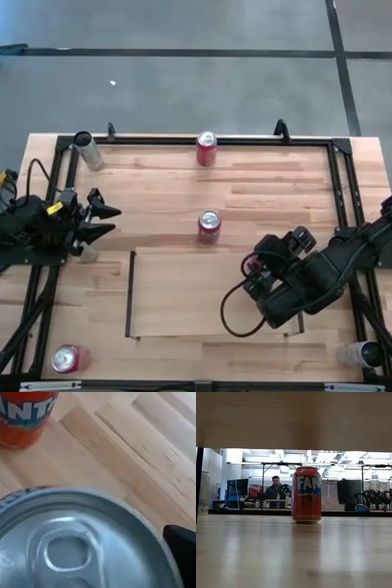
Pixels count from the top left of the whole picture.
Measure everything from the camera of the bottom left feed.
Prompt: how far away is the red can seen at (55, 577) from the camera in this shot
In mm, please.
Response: 78 millimeters.

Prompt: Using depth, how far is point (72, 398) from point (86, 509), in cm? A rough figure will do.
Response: 35 centimeters.

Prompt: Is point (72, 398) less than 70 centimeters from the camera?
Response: Yes.

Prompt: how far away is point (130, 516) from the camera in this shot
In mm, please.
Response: 92 millimeters.

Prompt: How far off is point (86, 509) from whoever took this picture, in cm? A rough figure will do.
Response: 9 centimeters.

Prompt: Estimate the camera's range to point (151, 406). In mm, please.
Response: 447 millimeters.

